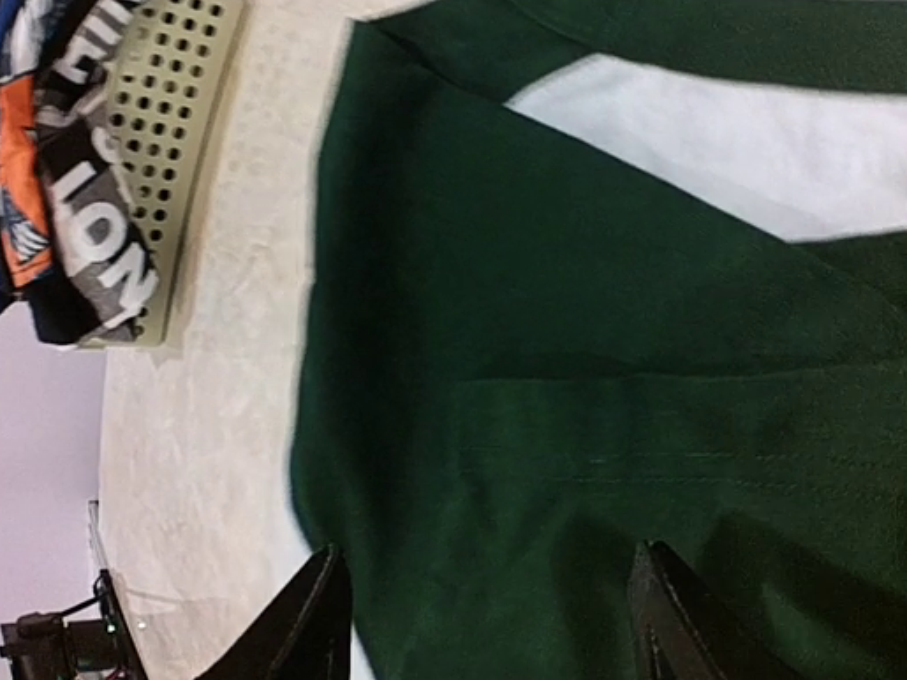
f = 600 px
(1) Swinging the camera right or left would put the green sleeve @ (622,376) farther from the centre of view. Which is it?
Solution: left
(2) Pushing it away from the image centre, which direction does the small white lattice basket @ (164,111) go: left or right?
Solution: left
(3) To push the small white lattice basket @ (164,111) off the farther of the photo's left and right edges, which side of it do I poke, right or left?
Solution: left
(4) If the green sleeve @ (622,376) were shoved to the left across the picture, would it head toward the middle or the edge?
Solution: the middle
